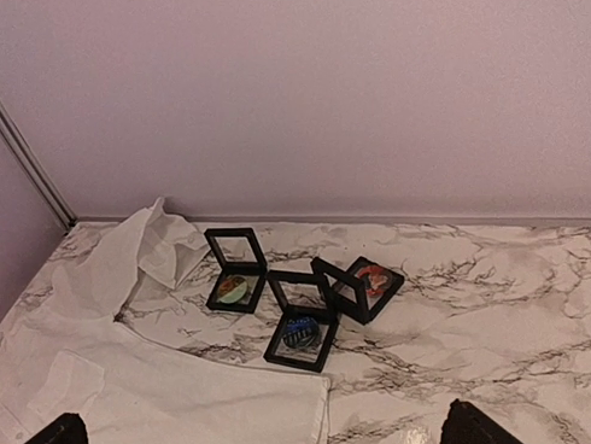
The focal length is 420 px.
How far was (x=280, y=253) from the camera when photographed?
0.592 metres

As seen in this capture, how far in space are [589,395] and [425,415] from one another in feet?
0.570

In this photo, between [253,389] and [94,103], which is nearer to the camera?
[253,389]

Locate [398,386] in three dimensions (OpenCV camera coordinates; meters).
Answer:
(0.108, 0.167, 0.396)

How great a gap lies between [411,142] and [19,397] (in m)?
0.672

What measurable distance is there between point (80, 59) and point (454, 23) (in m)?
0.545

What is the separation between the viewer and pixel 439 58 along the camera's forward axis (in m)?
0.427

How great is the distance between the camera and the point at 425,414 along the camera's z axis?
14.36 inches

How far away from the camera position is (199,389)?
444mm

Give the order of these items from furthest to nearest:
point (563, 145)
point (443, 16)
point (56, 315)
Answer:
point (56, 315), point (563, 145), point (443, 16)

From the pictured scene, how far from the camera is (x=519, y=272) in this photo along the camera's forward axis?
45.5cm

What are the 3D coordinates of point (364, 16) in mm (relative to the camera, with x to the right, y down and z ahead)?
(80, -227, 421)

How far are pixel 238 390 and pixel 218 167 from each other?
1.145 ft

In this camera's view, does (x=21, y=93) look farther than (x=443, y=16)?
Yes

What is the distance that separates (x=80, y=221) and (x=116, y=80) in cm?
42.8

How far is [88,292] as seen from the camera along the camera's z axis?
0.637m

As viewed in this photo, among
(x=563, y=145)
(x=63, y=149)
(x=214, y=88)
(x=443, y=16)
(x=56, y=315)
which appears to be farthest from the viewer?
(x=63, y=149)

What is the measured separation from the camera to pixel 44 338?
1.897 ft

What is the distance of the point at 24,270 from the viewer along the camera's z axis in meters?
0.778

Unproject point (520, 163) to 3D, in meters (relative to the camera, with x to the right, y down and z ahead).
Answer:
(0.289, -0.075, 0.478)

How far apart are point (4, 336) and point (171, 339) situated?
390 millimetres

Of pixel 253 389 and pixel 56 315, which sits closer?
pixel 253 389

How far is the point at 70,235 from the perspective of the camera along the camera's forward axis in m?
0.804
